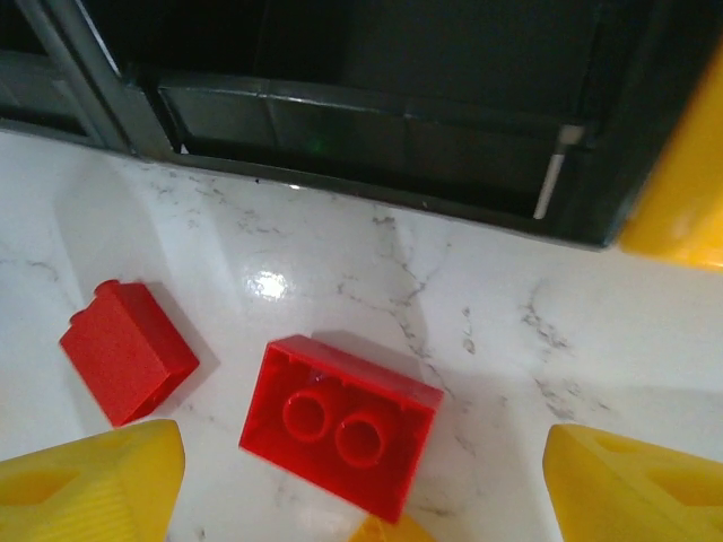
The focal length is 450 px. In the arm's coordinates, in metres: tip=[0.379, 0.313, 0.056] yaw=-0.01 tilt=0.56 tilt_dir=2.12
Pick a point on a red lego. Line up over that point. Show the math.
Red lego: at (340, 420)
Where the gripper would land: (391, 418)
Gap right in the image ≈ -0.014 m
Gap up in the image ≈ -0.001 m
Image right, in the arm's axes = (cos(yaw), sin(yaw)) = (cos(-0.01), sin(-0.01)) = (1.000, -0.010)
Image up, in the arm's axes = (-sin(yaw), cos(yaw)) = (0.010, 1.000)
Move = gap right * image right + gap up * image up = -0.014 * (1.000, -0.010) + (-0.001) * (0.010, 1.000) = (-0.014, -0.001) m
New position = tip + move = (0.379, 0.313) + (-0.014, -0.001) = (0.365, 0.312) m
Distance to move = sqrt((-0.014)^2 + (-0.001)^2) = 0.014 m
Lined up to begin with (within 0.02 m)? 0.014 < 0.02, so yes
